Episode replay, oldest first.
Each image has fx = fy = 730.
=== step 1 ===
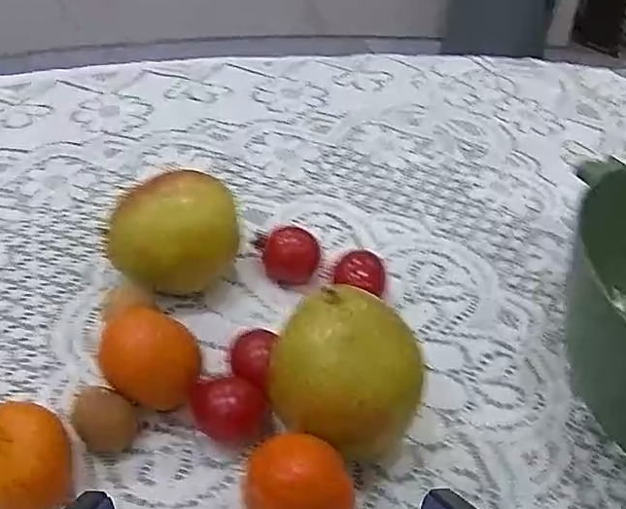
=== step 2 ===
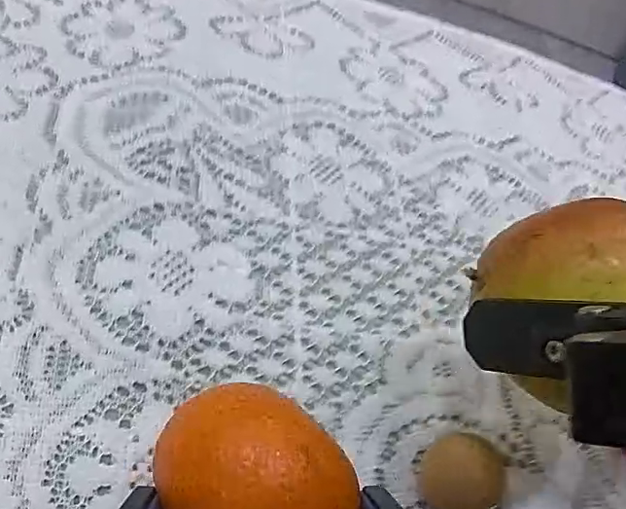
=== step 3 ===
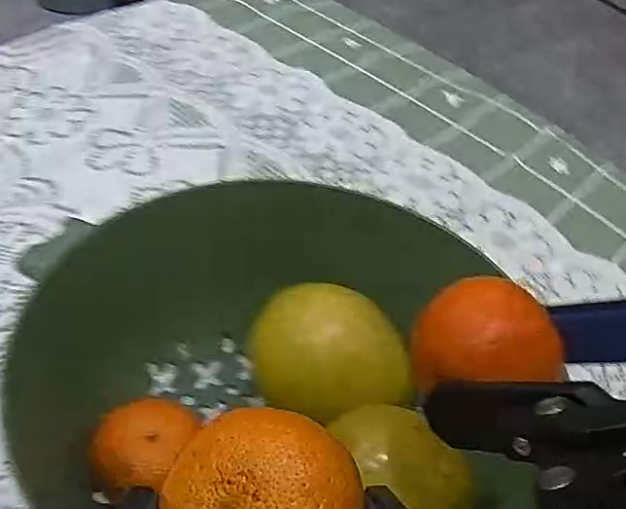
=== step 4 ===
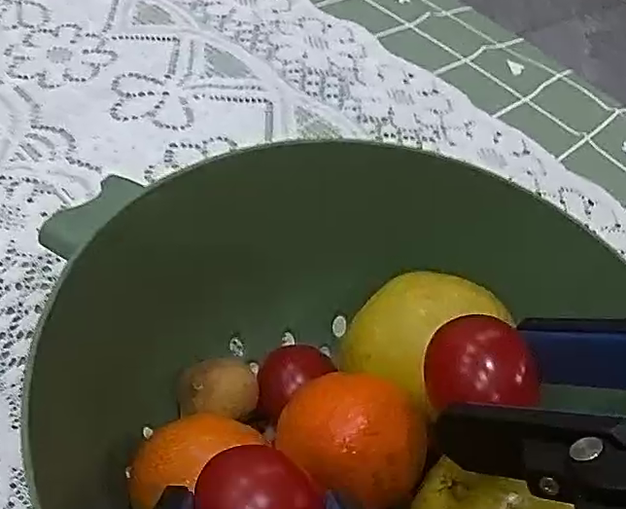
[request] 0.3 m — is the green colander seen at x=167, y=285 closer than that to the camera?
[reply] Yes
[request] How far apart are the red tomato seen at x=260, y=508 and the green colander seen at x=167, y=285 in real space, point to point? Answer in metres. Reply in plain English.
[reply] As the crow flies, the red tomato seen at x=260, y=508 to the green colander seen at x=167, y=285 is 0.098 m.
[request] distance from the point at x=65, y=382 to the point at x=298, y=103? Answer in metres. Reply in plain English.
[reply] Measured in 3D, the distance from the point at x=65, y=382 to the point at x=298, y=103 is 0.253 m.
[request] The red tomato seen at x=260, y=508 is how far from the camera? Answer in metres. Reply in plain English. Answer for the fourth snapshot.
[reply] Measured from the camera, the red tomato seen at x=260, y=508 is 0.142 m away.
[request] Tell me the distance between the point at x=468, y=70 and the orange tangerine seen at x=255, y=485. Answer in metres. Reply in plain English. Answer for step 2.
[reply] Taking depth into account, the point at x=468, y=70 and the orange tangerine seen at x=255, y=485 are 0.335 m apart.
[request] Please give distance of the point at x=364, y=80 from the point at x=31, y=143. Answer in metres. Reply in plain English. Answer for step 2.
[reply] As the crow flies, the point at x=364, y=80 to the point at x=31, y=143 is 0.174 m.
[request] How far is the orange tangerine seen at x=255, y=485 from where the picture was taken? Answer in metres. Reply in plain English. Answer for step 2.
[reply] The orange tangerine seen at x=255, y=485 is at a depth of 0.129 m.
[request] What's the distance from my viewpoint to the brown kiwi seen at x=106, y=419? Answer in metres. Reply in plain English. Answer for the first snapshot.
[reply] Seen from the camera, the brown kiwi seen at x=106, y=419 lies at a depth of 0.284 m.
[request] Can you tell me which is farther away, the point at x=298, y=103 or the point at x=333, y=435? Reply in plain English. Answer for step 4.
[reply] Of the two, the point at x=298, y=103 and the point at x=333, y=435, the farther is the point at x=298, y=103.
